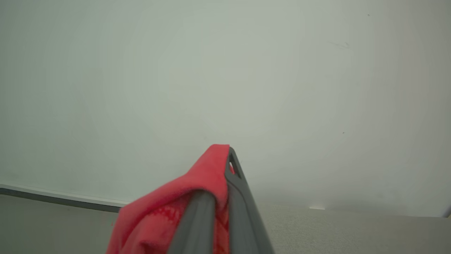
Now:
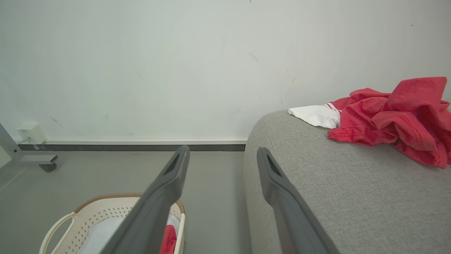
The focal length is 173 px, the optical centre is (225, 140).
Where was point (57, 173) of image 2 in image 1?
out of view
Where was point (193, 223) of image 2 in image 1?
out of view
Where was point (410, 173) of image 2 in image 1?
out of view
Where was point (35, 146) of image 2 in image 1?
out of view
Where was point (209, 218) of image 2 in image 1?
out of view
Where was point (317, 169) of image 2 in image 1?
out of view
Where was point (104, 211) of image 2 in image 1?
out of view
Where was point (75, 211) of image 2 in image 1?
out of view
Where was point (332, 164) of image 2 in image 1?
out of view
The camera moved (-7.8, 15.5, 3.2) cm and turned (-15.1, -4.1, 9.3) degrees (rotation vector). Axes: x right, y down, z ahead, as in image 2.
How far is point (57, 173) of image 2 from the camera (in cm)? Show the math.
Same point in image 1: out of view, so can't triangulate
Depth by eye ≈ 74.8 cm
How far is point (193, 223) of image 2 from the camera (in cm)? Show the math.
Same point in image 1: out of view, so can't triangulate
Depth by eye ≈ 56.9 cm
